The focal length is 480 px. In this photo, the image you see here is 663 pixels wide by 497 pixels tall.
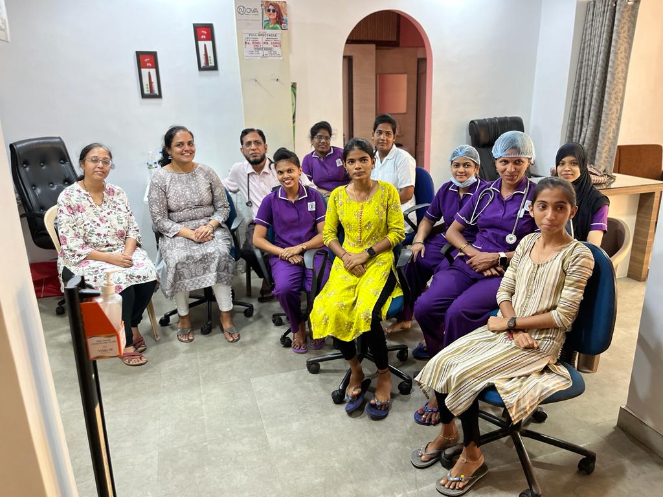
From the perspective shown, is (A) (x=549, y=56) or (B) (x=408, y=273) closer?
(B) (x=408, y=273)

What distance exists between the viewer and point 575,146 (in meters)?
2.66

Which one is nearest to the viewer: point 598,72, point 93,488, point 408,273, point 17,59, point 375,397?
point 93,488

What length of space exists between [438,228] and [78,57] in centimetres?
308

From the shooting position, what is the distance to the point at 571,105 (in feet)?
15.3

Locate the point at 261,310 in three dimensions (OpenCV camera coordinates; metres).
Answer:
(-0.53, 0.46, 3.61)

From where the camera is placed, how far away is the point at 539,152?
5.12 meters

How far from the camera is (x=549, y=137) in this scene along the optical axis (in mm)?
4961

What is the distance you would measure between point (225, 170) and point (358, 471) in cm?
306

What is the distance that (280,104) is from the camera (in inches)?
159

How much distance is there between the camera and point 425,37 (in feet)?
15.4

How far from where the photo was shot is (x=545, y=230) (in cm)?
186

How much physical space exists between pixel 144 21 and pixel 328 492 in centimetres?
369

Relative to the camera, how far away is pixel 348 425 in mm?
2293

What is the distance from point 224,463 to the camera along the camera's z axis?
6.80 feet

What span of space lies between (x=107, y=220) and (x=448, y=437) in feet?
7.57

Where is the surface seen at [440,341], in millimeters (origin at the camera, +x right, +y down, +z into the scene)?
(570, 485, 2514)

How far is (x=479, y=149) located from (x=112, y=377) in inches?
154

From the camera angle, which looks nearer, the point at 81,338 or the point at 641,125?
the point at 81,338

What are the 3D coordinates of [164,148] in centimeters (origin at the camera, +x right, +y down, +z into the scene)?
(-116, -70, 335)

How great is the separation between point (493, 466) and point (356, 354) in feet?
2.62

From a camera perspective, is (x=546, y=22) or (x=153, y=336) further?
(x=546, y=22)

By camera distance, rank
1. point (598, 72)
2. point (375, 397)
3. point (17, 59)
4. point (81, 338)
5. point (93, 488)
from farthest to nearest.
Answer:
point (598, 72) > point (17, 59) > point (375, 397) > point (93, 488) > point (81, 338)
